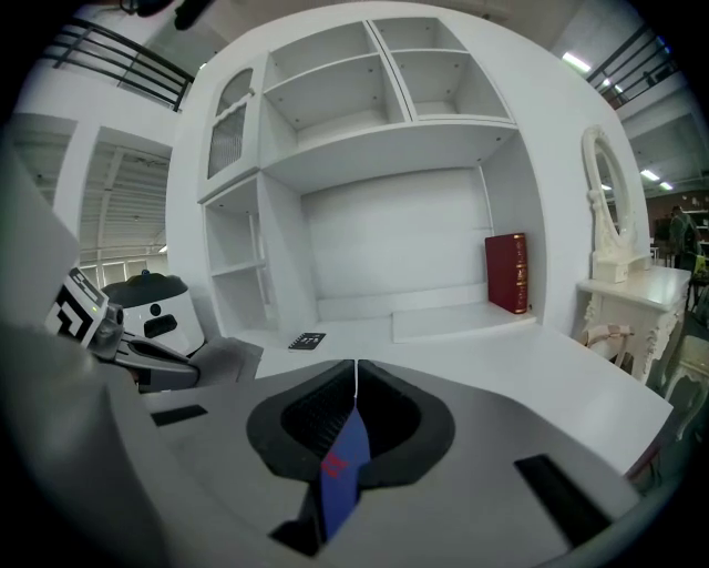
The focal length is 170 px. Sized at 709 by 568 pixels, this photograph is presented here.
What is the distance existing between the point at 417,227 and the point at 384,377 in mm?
577

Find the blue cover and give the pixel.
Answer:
(346,465)

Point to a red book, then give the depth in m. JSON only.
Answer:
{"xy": [506, 273], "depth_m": 0.394}

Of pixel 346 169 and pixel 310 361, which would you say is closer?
pixel 310 361

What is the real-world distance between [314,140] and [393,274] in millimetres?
645

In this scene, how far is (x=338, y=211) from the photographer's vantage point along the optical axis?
61.2 cm

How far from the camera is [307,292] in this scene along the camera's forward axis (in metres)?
0.592

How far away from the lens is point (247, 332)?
57.7cm

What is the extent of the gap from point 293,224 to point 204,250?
333 mm

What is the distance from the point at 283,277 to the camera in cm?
45.8

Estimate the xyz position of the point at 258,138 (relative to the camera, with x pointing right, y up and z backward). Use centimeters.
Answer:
(-27.7, 40.4, -35.5)

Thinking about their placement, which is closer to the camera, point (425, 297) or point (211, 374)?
point (211, 374)

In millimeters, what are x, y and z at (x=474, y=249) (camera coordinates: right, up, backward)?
(435, 109, -529)

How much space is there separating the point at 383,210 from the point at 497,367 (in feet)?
1.844

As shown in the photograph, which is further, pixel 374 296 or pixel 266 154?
pixel 374 296

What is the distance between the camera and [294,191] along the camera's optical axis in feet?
1.822

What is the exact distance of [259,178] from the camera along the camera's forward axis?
0.385m

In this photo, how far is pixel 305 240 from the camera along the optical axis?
618 millimetres

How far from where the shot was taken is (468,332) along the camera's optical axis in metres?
0.356
